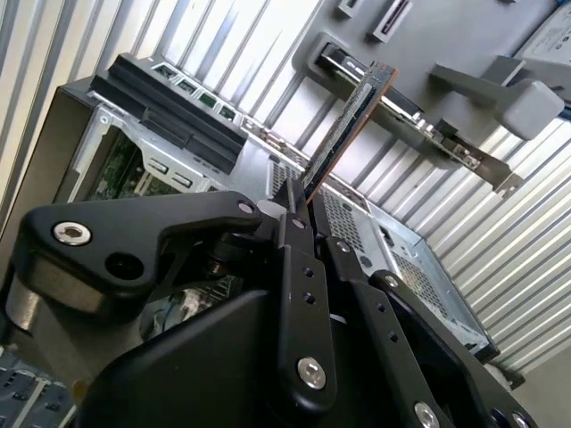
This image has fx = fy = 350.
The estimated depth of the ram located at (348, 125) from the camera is 13.4 cm.
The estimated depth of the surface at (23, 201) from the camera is 20.8 cm.
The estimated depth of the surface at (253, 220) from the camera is 11.0 cm.
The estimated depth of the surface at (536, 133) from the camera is 22.1 cm.
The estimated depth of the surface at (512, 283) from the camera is 46.8 cm.
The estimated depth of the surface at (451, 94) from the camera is 34.1 cm.
